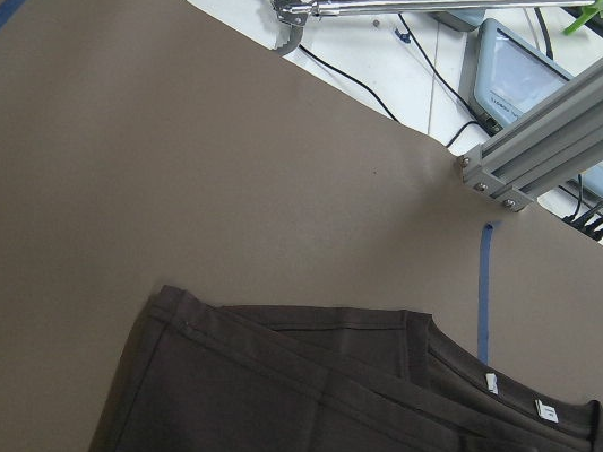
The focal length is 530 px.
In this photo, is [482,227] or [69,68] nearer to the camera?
[69,68]

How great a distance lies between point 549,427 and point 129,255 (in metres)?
0.324

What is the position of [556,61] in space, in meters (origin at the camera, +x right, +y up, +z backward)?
(0.438, 0.284, -0.919)

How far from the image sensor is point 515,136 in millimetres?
431

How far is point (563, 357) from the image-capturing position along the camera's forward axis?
44.0 centimetres

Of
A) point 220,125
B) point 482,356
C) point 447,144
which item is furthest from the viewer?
point 447,144

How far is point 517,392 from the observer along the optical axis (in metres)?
0.397

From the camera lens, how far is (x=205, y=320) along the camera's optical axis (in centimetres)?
30.3

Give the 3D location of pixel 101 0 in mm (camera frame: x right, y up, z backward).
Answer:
(-144, 162, -369)

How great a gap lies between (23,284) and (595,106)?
15.22 inches

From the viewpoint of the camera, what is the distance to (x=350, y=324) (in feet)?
1.149

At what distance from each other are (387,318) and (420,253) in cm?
6.9

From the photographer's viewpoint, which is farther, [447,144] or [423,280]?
[447,144]

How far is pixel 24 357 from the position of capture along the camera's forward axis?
25.1 centimetres

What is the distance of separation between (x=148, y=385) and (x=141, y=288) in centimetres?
5.3

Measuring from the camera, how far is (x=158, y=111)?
13.83 inches

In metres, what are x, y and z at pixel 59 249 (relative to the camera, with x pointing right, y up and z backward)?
(-0.131, -0.013, -0.281)

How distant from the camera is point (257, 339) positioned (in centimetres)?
31.3

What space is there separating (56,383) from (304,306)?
15.2 cm

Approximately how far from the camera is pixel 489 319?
417mm

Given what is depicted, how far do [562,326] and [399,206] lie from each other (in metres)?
0.177

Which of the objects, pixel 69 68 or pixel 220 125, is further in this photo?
pixel 220 125

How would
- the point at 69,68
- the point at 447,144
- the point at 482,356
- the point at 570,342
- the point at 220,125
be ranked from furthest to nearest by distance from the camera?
the point at 447,144 > the point at 570,342 > the point at 482,356 > the point at 220,125 > the point at 69,68
